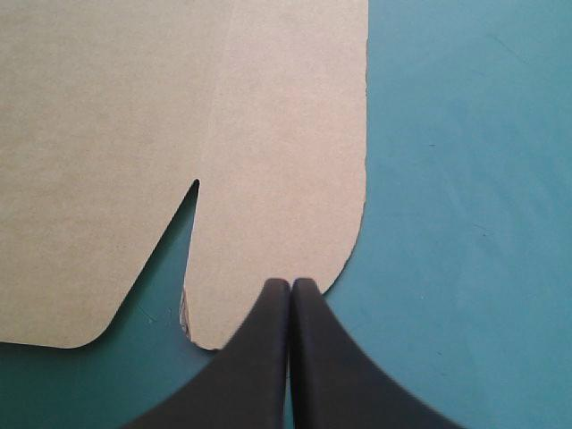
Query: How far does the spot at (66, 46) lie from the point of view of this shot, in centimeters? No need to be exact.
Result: 31
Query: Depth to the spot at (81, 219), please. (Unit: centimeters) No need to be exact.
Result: 25
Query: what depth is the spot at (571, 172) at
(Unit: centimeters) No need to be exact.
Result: 27
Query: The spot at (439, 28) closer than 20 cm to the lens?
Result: No.
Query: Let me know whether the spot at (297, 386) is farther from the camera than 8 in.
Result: No.
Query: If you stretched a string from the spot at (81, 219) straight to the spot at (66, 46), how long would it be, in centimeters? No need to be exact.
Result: 14
